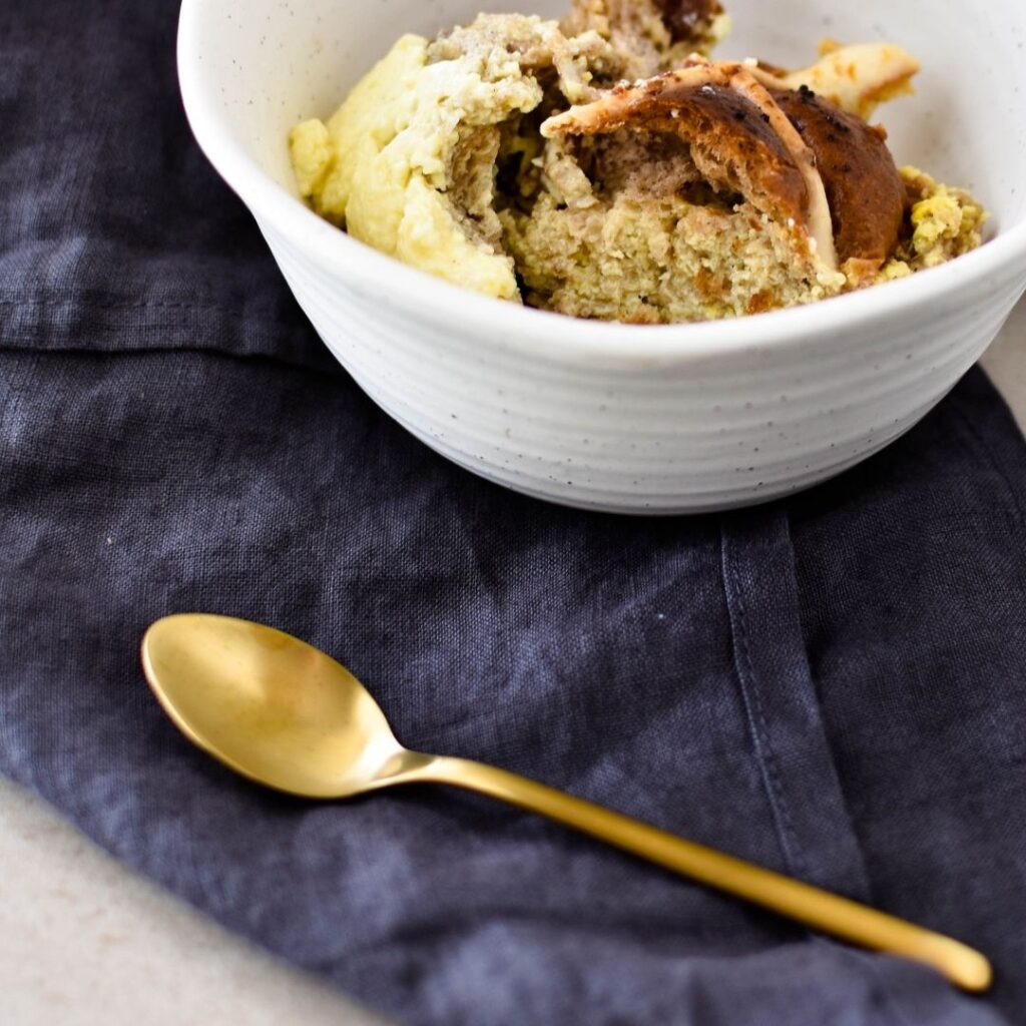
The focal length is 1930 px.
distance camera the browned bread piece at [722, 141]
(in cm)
34.7 cm
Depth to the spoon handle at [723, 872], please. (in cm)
31.1 cm
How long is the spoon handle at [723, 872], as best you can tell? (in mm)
97 mm
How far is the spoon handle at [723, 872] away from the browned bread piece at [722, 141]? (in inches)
5.1 in
